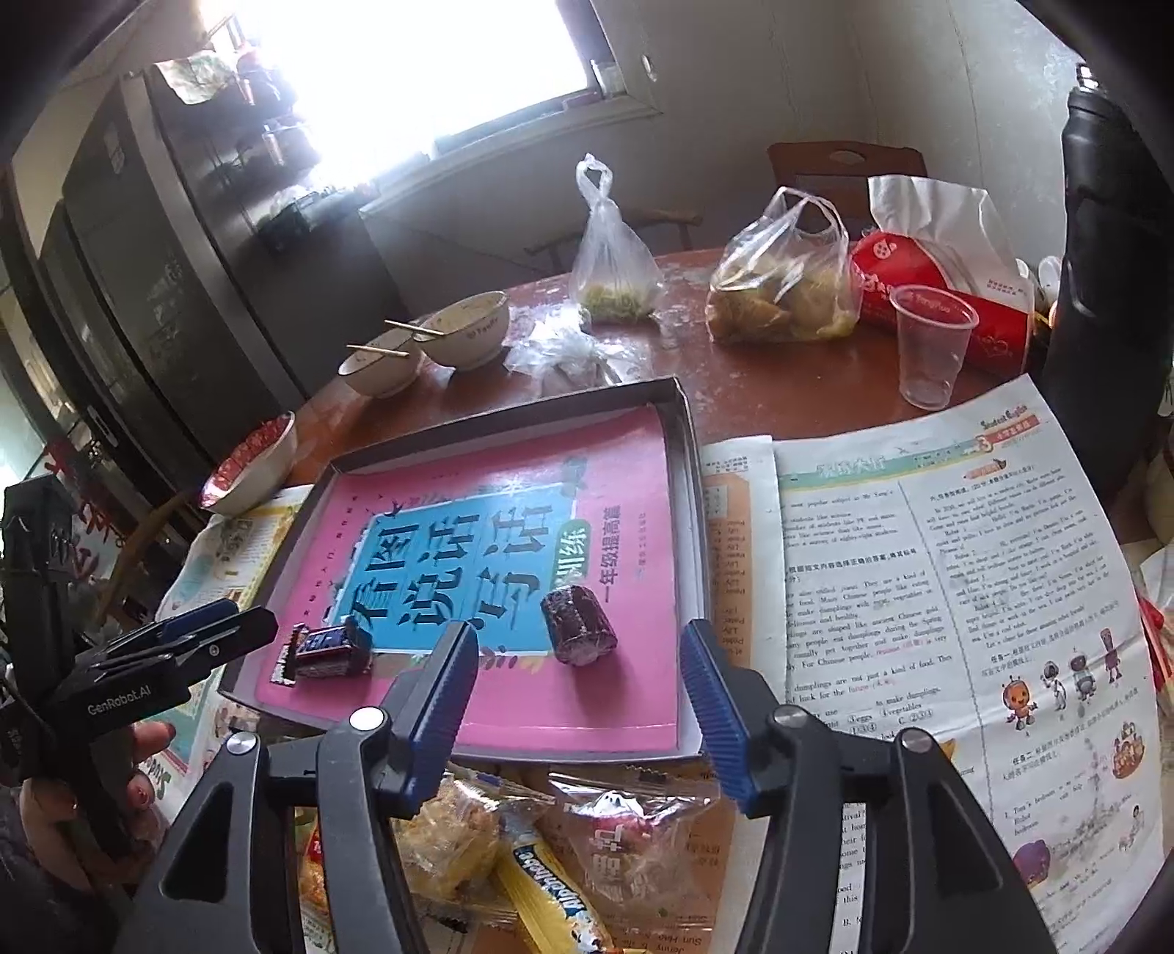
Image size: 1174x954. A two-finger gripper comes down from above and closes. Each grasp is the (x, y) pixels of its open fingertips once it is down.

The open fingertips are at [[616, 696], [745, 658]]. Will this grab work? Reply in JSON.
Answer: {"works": false, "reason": "misses"}

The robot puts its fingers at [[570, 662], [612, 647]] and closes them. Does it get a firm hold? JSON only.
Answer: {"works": false, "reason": "too_narrow"}

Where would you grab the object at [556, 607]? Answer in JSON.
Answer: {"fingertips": [[536, 656], [632, 613]]}

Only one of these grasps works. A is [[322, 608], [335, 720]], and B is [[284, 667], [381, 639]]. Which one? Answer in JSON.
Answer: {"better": "B", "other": "blocked"}

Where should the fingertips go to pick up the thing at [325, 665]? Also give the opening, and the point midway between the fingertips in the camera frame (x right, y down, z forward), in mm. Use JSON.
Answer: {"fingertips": [[282, 679], [380, 635]], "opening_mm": 90, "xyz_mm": [-158, 90, 236]}

